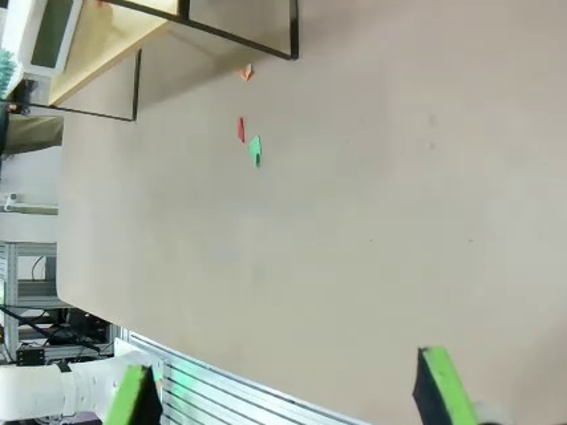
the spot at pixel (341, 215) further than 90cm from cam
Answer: No
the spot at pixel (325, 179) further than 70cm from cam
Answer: No
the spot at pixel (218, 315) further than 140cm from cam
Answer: No
